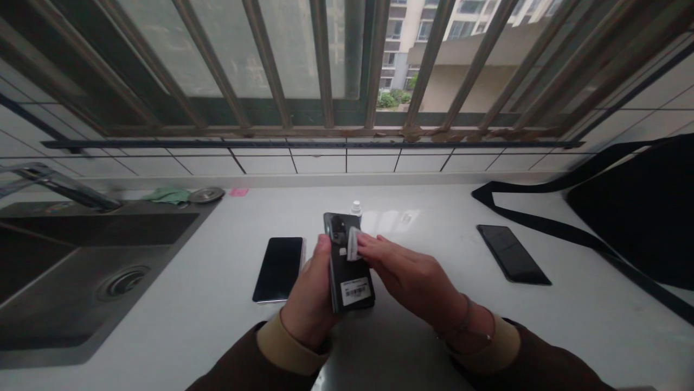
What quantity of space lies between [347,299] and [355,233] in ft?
0.34

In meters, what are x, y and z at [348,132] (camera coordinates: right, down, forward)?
(-0.009, -0.209, 0.430)

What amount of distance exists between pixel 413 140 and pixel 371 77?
20.2cm

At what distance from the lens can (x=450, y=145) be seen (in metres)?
0.47

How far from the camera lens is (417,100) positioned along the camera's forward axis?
0.39m

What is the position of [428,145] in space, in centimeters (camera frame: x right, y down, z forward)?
(20.6, -18.3, 46.8)

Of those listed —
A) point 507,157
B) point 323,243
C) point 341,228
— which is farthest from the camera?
point 507,157

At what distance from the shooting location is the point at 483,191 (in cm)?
54.7

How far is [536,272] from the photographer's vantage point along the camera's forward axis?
1.101ft

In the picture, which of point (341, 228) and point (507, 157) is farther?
point (507, 157)

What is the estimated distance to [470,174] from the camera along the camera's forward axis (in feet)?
1.83

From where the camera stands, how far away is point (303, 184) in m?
0.54

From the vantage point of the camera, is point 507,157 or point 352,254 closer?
point 352,254

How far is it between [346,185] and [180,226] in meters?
0.43

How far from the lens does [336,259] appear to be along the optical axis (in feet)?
0.75

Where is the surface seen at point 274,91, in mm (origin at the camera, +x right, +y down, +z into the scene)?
(-160, -288, 357)

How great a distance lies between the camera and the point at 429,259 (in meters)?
0.23

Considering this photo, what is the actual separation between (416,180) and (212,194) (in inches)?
24.18

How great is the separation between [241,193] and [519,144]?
2.674ft

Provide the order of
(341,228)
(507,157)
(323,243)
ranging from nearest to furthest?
(323,243) < (341,228) < (507,157)

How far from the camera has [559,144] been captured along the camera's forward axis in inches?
19.28

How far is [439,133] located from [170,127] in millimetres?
651
